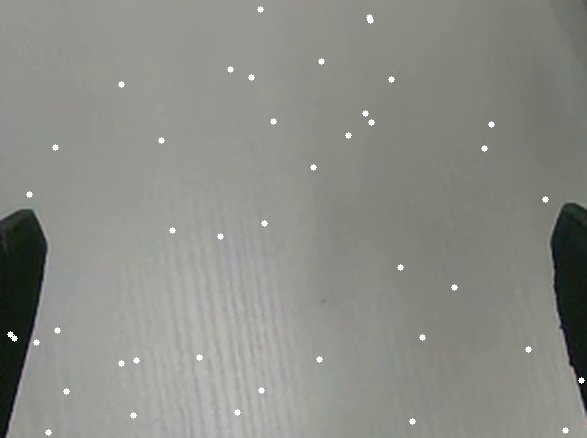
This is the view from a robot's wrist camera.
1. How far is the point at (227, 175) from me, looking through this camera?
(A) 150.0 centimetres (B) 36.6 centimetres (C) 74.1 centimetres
(B)
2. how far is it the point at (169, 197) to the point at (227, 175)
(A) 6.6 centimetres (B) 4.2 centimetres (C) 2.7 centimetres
(C)
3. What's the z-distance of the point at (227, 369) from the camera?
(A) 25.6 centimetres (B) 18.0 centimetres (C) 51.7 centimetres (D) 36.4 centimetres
(D)
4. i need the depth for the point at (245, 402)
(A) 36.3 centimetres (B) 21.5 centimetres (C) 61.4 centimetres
(A)
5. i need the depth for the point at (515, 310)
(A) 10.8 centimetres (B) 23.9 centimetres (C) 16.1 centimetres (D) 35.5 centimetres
(D)
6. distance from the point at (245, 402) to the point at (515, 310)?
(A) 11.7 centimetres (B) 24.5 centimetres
(A)
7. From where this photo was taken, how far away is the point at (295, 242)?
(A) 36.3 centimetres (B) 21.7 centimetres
(A)
